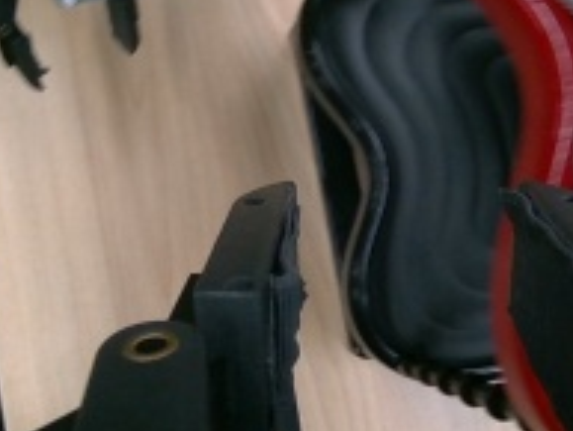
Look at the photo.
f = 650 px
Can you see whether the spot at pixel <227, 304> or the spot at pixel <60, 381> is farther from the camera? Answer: the spot at pixel <60, 381>
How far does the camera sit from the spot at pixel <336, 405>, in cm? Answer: 49.5 cm
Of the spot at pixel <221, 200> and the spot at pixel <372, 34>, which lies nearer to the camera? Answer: the spot at pixel <372, 34>
